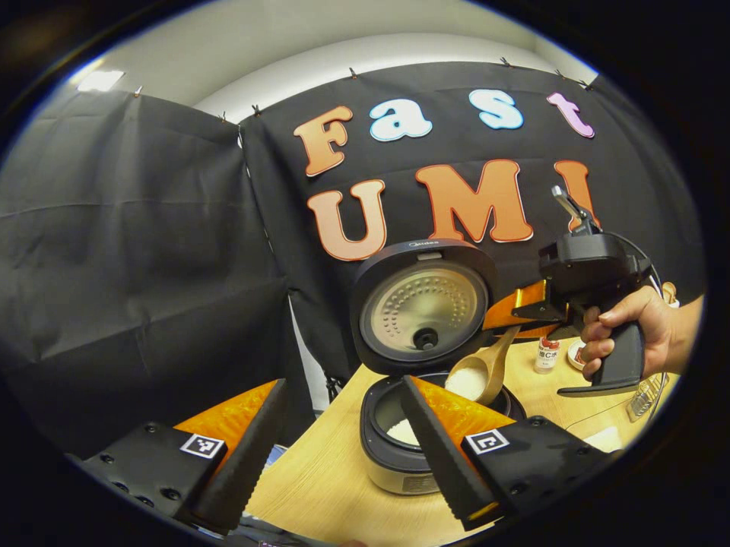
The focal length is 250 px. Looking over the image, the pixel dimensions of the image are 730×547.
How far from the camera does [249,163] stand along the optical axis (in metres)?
1.027

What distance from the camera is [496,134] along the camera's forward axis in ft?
2.127

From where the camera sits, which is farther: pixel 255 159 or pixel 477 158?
pixel 255 159

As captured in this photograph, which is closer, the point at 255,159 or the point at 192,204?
the point at 192,204

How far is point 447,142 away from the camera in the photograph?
725 millimetres

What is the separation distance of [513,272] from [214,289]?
3.401ft

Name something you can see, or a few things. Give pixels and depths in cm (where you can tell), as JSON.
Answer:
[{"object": "counter", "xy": [337, 485]}, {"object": "rice cooker", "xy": [401, 448], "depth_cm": 23.0}, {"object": "bottle", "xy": [547, 353]}]

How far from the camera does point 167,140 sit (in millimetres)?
578

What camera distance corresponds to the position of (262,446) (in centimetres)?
7.8

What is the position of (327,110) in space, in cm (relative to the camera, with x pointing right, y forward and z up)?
(-14.5, 87.0, 85.3)

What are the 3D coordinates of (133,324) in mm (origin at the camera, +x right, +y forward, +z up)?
(-615, 414, -158)

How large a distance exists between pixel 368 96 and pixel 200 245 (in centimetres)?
99.1

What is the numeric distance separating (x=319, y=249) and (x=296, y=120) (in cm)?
75.3

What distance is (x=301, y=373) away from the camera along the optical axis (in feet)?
3.660

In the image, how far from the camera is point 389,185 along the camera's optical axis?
2.718ft

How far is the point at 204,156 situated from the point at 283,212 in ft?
1.622

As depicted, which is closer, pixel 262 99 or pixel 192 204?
pixel 192 204

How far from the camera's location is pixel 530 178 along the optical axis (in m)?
0.637
